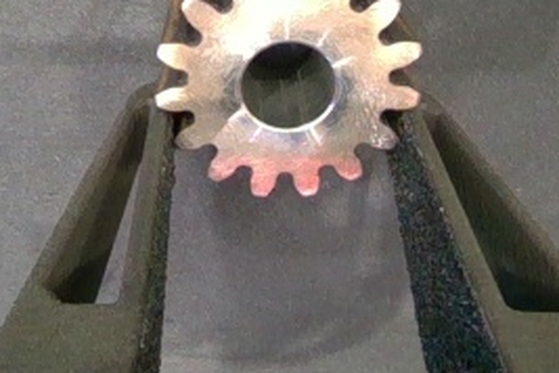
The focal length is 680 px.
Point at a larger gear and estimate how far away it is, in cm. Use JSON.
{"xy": [289, 22], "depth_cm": 10.5}
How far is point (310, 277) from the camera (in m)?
0.163
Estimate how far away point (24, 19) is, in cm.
12.9
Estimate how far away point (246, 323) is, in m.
0.171
